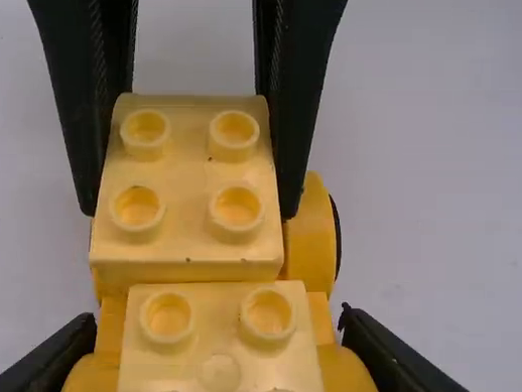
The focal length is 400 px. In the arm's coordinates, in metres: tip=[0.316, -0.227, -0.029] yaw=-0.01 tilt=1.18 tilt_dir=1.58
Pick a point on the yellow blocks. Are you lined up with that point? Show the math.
Yellow blocks: pixel (221, 373)
Going straight down, the gripper lands at: (221, 332)
Error right in the picture ~ 0.001 m
Error up in the picture ~ -0.018 m
Picture right, in the arm's axes = (cos(yaw), sin(yaw)) = (cos(-0.01), sin(-0.01)) = (1.000, -0.010)
Picture up, in the arm's axes = (-sin(yaw), cos(yaw)) = (0.010, 1.000)
Move = error right * picture right + error up * picture up = 0.001 * (1.000, -0.010) + (-0.018) * (0.010, 1.000) = (0.001, -0.018) m
Target = tip + move = (0.316, -0.227) + (0.001, -0.018) = (0.317, -0.245) m
Distance to move = sqrt(0.001**2 + (-0.018)**2) = 0.018 m
Lined up (within 0.02 m)? 0.018 < 0.02, so yes
